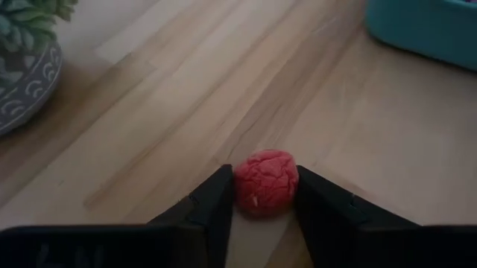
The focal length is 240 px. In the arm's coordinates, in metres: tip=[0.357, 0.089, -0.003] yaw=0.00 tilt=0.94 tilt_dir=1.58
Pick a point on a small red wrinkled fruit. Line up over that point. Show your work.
Small red wrinkled fruit: pixel (266, 182)
Where the gripper would land: (262, 178)
Gap right in the image ~ 0.001 m
Gap up in the image ~ -0.008 m
Image right, in the arm's axes = (cos(yaw), sin(yaw)) = (cos(0.00), sin(0.00)) = (1.000, 0.000)
Image up, in the arm's axes = (-sin(yaw), cos(yaw)) = (0.000, 1.000)
Move = gap right * image right + gap up * image up = 0.001 * (1.000, 0.000) + (-0.008) * (0.000, 1.000) = (0.001, -0.008) m
Goal = tip + move = (0.357, 0.089) + (0.001, -0.008) = (0.358, 0.081) m
Distance to move = sqrt(0.001**2 + (-0.008)**2) = 0.008 m
Lined up to begin with (within 0.02 m)? 0.008 < 0.02, so yes
